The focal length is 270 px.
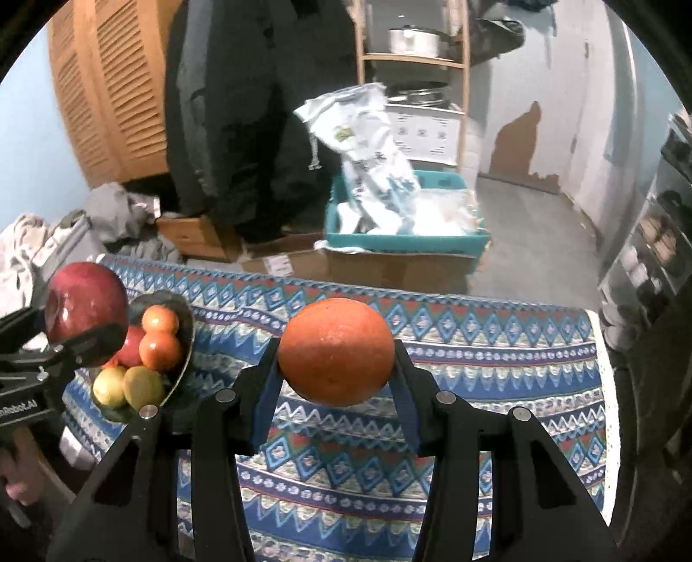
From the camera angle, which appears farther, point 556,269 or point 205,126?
point 556,269

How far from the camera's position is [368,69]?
24.42 inches

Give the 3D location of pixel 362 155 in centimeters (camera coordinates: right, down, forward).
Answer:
(5.9, -26.2, 51.9)

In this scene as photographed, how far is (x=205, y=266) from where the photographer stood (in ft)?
3.337

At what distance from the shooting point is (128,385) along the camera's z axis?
0.255 meters

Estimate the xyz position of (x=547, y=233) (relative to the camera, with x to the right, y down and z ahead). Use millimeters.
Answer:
(1085, -234, 1025)

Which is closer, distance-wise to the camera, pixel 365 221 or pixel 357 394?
pixel 357 394

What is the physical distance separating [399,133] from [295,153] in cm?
28.9

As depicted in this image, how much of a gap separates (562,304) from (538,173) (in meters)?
1.018

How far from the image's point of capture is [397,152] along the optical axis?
0.600 meters

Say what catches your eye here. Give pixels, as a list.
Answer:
- dark bowl [187, 342]

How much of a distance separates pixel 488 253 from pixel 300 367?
1.097m

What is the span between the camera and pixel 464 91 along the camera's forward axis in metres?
0.516

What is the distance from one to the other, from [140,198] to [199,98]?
2.103 ft

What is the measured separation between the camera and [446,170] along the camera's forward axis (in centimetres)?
68.5

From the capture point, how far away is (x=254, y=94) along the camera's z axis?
17.97 inches

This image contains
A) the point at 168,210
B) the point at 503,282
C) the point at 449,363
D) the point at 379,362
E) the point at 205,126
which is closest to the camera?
the point at 379,362

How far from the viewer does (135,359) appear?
316mm
